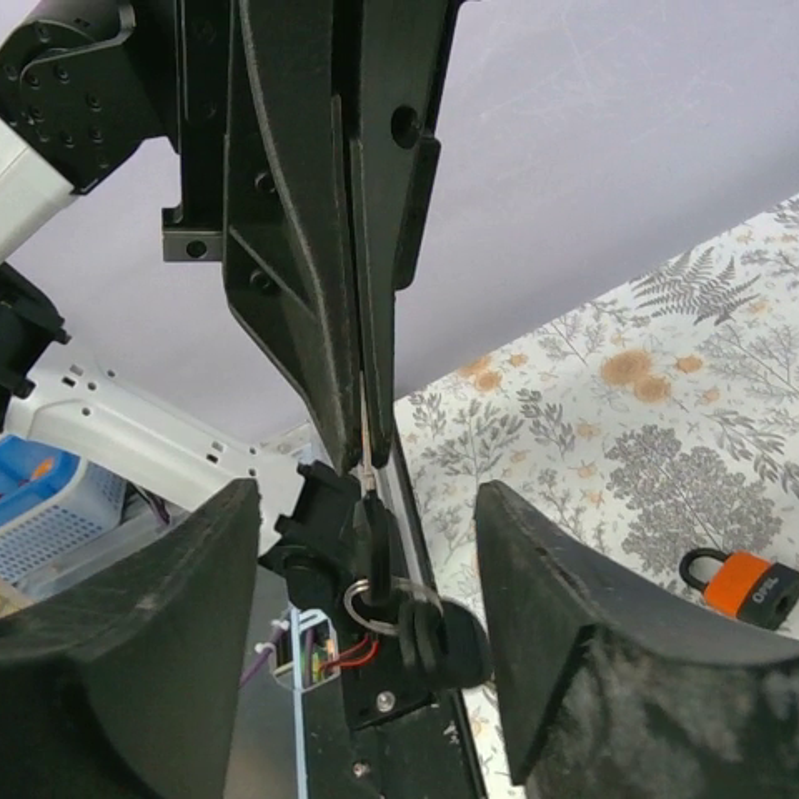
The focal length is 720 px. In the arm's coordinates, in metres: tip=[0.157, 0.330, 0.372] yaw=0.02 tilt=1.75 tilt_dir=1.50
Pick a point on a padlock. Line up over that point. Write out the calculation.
Padlock: pixel (754, 590)
Spot straight below the gripper: below the image
Error right in the image ≈ 0.083 m
Error up in the image ≈ 0.170 m
Image right, in the arm's axes = (cos(yaw), sin(yaw)) = (cos(0.02), sin(0.02)) = (1.000, 0.020)
Image up, in the arm's axes = (-sin(yaw), cos(yaw)) = (-0.020, 1.000)
Move = error right * image right + error up * image up = 0.083 * (1.000, 0.020) + 0.170 * (-0.020, 1.000) = (0.080, 0.172) m
New position = tip + move = (0.157, 0.330) + (0.080, 0.172) = (0.237, 0.502) m
Length of the move = sqrt(0.080^2 + 0.172^2) = 0.190 m
Lined up before the move (within 0.02 m)? 0.190 >= 0.02, so no
